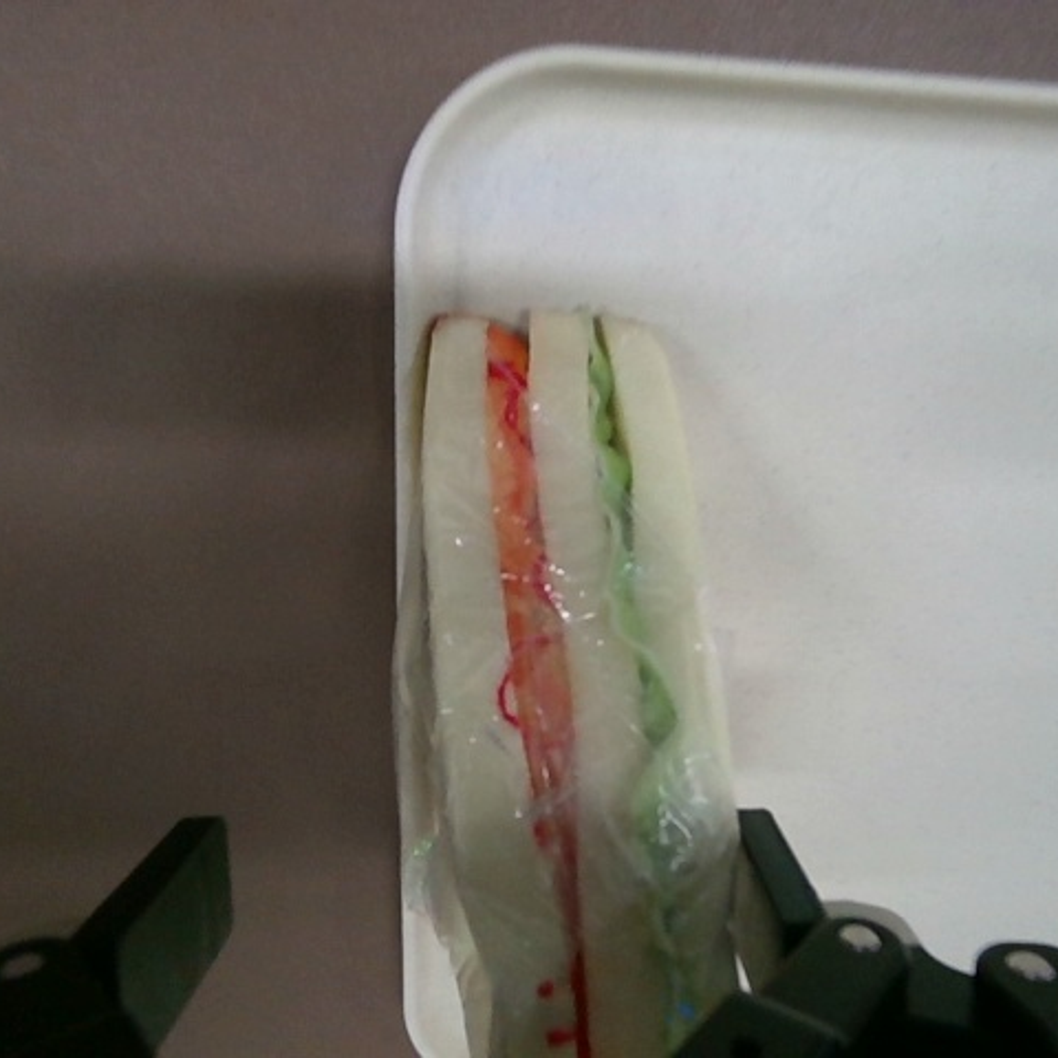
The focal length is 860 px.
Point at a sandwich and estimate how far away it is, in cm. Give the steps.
Pixel: (576, 721)
Opposite edges: (432, 696), (715, 673)
Apparent size = √((715 − 432)² + (696 − 673)²) = 284 px
Real size ≈ 4.5 cm
Distance = focal length × real size ÷ apparent size = 860 × 4.5 ÷ 284 = 13.6 cm
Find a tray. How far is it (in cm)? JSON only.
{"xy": [977, 320], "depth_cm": 18.4}
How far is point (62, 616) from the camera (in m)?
0.21
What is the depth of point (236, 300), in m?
0.19
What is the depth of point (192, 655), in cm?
21.3
